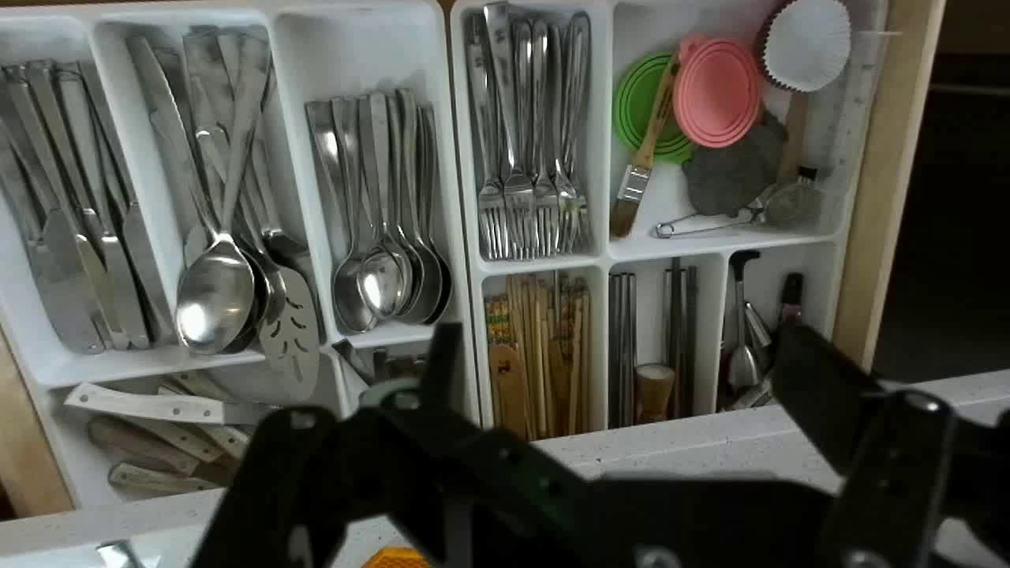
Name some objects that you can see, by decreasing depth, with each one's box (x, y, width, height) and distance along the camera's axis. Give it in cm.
1. silver fork: [562, 13, 29, 241]; 55.2 cm
2. wooden pastry brush: [610, 50, 67, 189]; 54.3 cm
3. silver fork: [549, 24, 29, 230]; 53.7 cm
4. silver fork: [531, 20, 27, 238]; 53.1 cm
5. silver fork: [466, 15, 41, 245]; 53.0 cm
6. silver fork: [484, 2, 49, 258]; 52.4 cm
7. silver spoon: [396, 88, 47, 235]; 52.4 cm
8. green silicone lid: [613, 53, 81, 111]; 51.8 cm
9. pink silicone lid: [673, 36, 88, 112]; 51.7 cm
10. silver spoon: [357, 92, 56, 227]; 51.1 cm
11. silver table knife: [65, 383, 210, 41]; 50.6 cm
12. white paper baking cup: [759, 0, 92, 92]; 50.3 cm
13. silver spoon: [417, 104, 35, 220]; 50.0 cm
14. silver spoon: [387, 95, 39, 228]; 47.6 cm
15. silver serving spoon: [175, 40, 94, 315]; 46.9 cm
16. white plastic cutlery tray: [0, 0, 474, 506]; 45.2 cm

